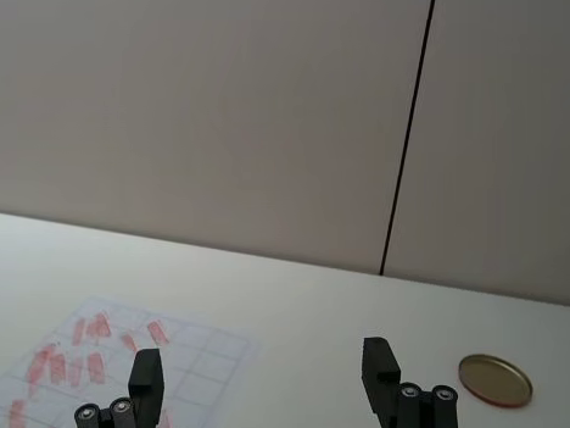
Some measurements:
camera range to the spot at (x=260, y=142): 22.0 in
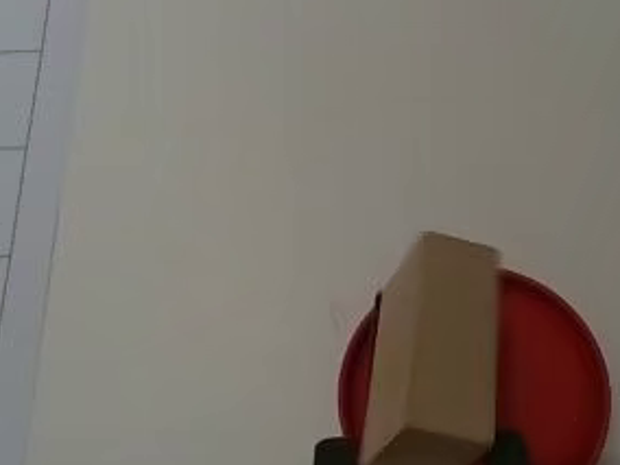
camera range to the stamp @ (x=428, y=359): 6.5 in
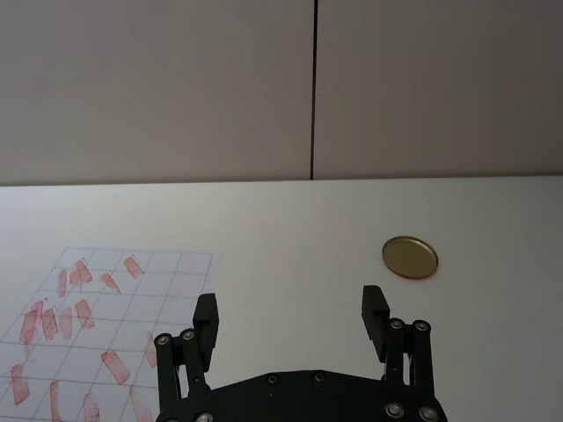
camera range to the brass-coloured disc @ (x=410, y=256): 15.7 in
